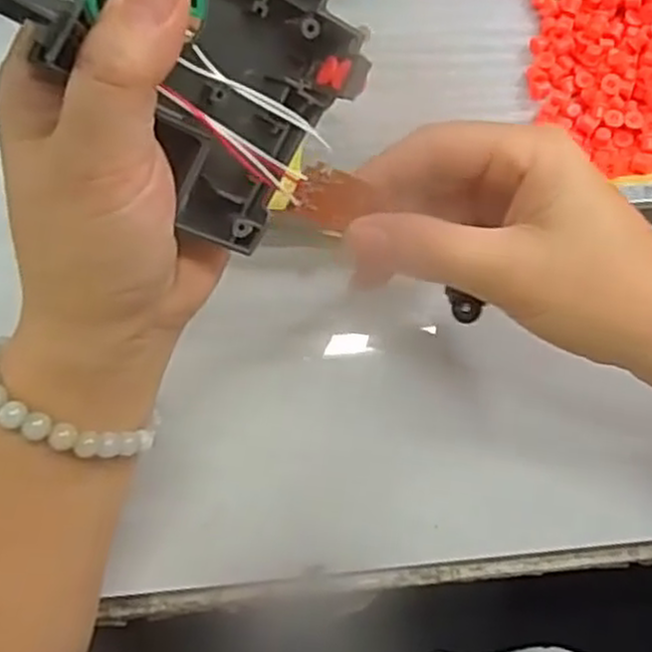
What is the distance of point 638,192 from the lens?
0.993ft

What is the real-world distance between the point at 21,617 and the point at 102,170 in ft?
0.49

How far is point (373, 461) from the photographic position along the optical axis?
32.2 centimetres

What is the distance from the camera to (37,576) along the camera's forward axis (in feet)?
0.85

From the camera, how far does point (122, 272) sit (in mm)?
208

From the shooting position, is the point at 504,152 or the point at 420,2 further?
the point at 420,2

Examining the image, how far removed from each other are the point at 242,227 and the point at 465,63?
0.18 m

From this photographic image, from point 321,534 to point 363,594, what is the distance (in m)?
0.03

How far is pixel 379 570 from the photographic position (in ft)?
1.03

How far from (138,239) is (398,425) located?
156 mm

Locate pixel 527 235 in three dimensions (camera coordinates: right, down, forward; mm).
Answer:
(59, -27, 215)

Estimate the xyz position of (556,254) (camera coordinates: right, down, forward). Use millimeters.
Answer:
(68, -21, 214)

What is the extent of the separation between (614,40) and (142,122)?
0.24 m

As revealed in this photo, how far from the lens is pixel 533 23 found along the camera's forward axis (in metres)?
0.34

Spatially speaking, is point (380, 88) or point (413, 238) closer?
point (413, 238)

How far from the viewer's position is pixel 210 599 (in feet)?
1.05

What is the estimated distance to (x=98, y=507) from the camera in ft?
0.89

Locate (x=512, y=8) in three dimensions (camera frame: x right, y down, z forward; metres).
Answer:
(0.090, -0.156, 0.344)

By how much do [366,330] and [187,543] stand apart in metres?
0.11

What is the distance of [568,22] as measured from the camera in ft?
1.08

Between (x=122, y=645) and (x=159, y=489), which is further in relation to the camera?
(x=122, y=645)

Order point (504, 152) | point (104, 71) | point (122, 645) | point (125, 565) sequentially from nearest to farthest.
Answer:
point (104, 71), point (504, 152), point (125, 565), point (122, 645)

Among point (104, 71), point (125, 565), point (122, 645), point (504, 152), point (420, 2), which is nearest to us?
point (104, 71)
